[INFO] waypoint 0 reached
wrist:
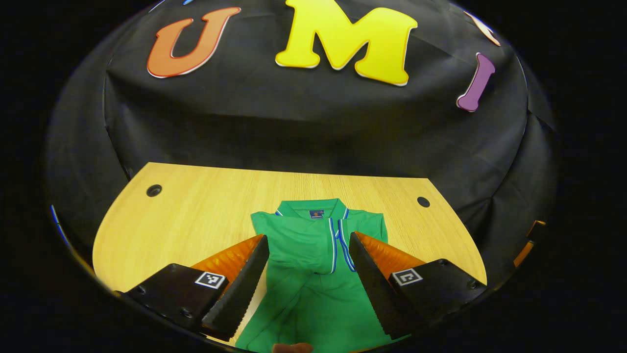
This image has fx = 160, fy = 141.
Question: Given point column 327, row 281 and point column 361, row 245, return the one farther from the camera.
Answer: point column 327, row 281

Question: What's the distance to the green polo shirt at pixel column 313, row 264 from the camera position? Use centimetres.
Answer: 23.7

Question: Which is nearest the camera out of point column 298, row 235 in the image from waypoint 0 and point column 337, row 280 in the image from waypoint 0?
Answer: point column 337, row 280 in the image from waypoint 0

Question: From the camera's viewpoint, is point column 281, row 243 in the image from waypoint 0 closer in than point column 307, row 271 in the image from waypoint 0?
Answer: no

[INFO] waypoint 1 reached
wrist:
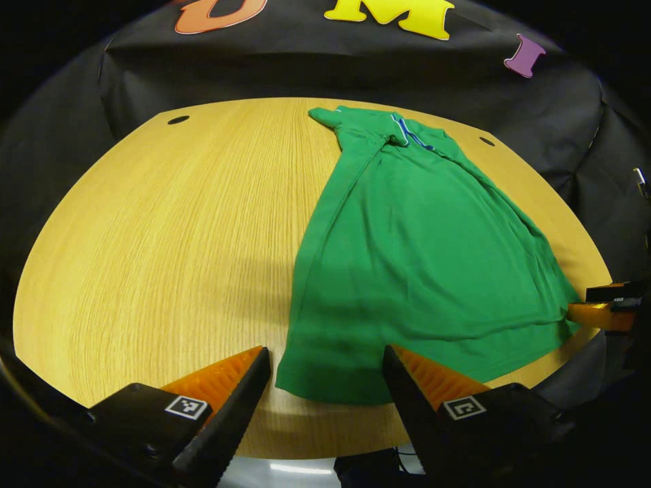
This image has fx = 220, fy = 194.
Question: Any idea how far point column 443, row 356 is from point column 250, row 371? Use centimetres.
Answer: 12.8

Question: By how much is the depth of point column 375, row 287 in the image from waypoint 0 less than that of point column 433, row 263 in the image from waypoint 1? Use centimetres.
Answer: 9.1

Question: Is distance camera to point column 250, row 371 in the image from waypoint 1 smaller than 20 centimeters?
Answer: yes

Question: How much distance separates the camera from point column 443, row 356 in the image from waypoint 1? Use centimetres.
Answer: 11.9

